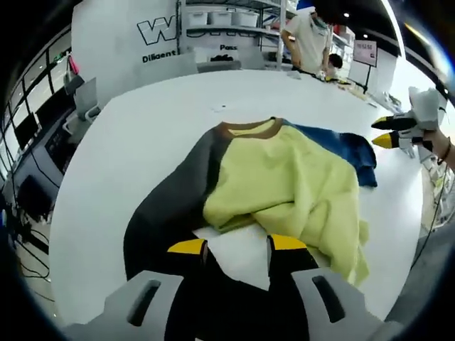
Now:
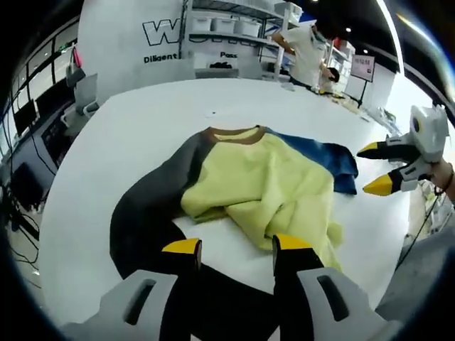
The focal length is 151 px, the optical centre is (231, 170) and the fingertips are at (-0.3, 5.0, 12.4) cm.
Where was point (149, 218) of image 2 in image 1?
[168, 233]
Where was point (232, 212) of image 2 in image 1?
[261, 219]
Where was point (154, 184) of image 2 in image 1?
[171, 193]
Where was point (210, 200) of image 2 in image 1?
[235, 207]
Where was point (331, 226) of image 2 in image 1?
[360, 225]
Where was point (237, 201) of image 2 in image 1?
[265, 206]
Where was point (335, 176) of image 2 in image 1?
[357, 169]
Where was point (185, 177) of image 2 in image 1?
[204, 181]
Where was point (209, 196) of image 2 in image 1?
[233, 202]
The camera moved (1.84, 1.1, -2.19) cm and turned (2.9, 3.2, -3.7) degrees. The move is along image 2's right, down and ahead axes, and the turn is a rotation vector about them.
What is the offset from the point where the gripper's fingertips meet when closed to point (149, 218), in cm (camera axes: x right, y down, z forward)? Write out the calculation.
Same point in image 1: (168, 233)
Lens distortion: significant, but it mostly cancels in the depth
Without the rotation = (168, 233) rotated by (-2.9, -3.2, 3.7) degrees = (152, 239)
Parallax in y = 239 − 218 = 21 px
Pixels from centre = 239 − 170 = 69 px
Depth = (focal length × move down − pixels from centre × move ahead) / parallax = (151 × 1.1 − 69 × (-2.19)) / 21 = (166.1 − (-151.11)) / 21 = 317.21 / 21 = 15.1 cm
Right of the camera ≈ -9.5 cm
Down from the camera ≈ 5.5 cm
From the fingertips = (right, down, depth) − fingertips = (-9.5, 5.5, 15.1) − (-0.3, 5.0, 12.4) = (-9.2, 0.5, 2.7) cm
Would closing now pinch that exact spot? no
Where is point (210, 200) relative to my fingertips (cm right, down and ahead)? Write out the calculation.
Same point in image 1: (235, 207)
Lens distortion: small
Without the rotation = (235, 207) rotated by (-2.9, -3.2, 3.7) degrees = (224, 215)
Parallax in y = 215 − 200 = 15 px
Pixels from centre = 215 − 170 = 45 px
Depth = (focal length × move down − pixels from centre × move ahead) / parallax = (151 × 1.1 − 45 × (-2.19)) / 15 = (166.1 − (-98.55)) / 15 = 264.65 / 15 = 17.6 cm
Right of the camera = (x − centre x) × depth / focal length = (210 − 231) × 17.6 / 151 = -2.4 cm
Down from the camera = (y − centre y) × depth / focal length = (200 − 170) × 17.6 / 151 = 3.5 cm
From the fingertips = (right, down, depth) − fingertips = (-2.4, 3.5, 17.6) − (-0.3, 5.0, 12.4) = (-2.1, -1.5, 5.2) cm
Would closing now pinch that exact spot? no
